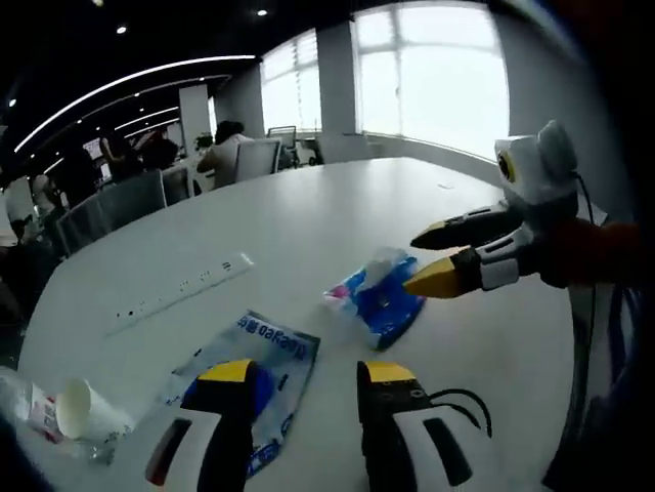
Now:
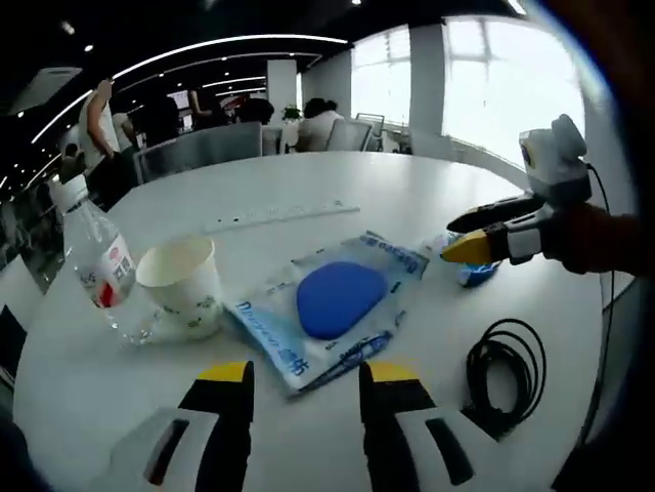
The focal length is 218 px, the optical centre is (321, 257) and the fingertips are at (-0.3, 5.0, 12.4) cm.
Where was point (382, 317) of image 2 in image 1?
[270, 421]
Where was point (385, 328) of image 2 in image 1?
[273, 436]
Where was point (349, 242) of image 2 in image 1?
[229, 332]
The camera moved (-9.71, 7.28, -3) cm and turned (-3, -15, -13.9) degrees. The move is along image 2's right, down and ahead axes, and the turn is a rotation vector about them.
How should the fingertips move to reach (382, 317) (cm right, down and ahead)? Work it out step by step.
In image 1: (270, 421)
Lens distortion: too large to triangulate
Depth ≈ 19.6 cm
Right of the camera ≈ 5.8 cm
Down from the camera ≈ 5.6 cm
Offset = (right, down, depth) - fingertips = (5.8, 5.6, 19.6) - (-0.3, 5.0, 12.4) = (6.1, 0.6, 7.2) cm
Is that point where the fingertips would close? no
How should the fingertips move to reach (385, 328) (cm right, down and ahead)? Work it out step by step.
In image 1: (273, 436)
Lens distortion: too large to triangulate
Depth ≈ 18.7 cm
Right of the camera ≈ 5.9 cm
Down from the camera ≈ 6.5 cm
Offset = (right, down, depth) - fingertips = (5.9, 6.5, 18.7) - (-0.3, 5.0, 12.4) = (6.2, 1.5, 6.3) cm
Is that point where the fingertips would close? no
